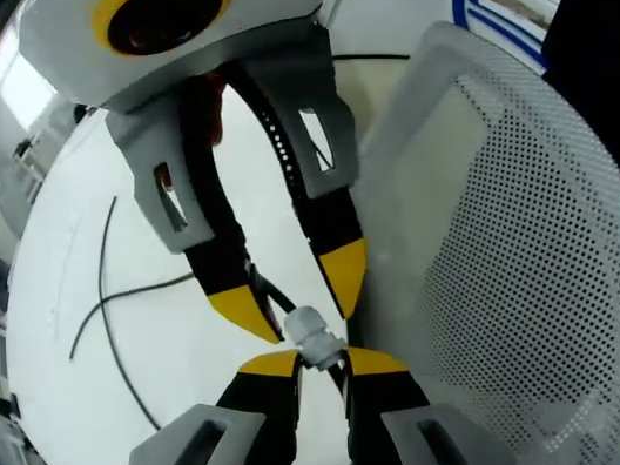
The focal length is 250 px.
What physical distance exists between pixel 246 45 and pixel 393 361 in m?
0.125

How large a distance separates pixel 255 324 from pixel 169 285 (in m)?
0.244

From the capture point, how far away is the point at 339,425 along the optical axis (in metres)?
0.193

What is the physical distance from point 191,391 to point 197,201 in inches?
10.24

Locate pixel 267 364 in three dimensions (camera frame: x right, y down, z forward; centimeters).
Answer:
(-1.7, 5.2, 8.7)

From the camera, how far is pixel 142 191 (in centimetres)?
7.5

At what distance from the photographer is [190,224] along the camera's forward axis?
0.084 m

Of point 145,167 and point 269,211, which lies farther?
point 269,211

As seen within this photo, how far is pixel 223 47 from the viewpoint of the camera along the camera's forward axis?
0.054 m

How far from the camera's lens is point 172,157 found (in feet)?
0.242

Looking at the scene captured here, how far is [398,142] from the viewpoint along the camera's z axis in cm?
21.1

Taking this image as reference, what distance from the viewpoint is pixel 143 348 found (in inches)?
9.85

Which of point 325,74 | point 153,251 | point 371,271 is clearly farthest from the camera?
point 153,251

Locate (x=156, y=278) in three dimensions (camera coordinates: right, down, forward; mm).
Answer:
(-213, 63, 293)

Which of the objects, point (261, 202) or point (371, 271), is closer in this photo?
point (371, 271)

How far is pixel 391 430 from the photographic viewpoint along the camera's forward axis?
47 millimetres

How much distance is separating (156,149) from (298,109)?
0.051 meters
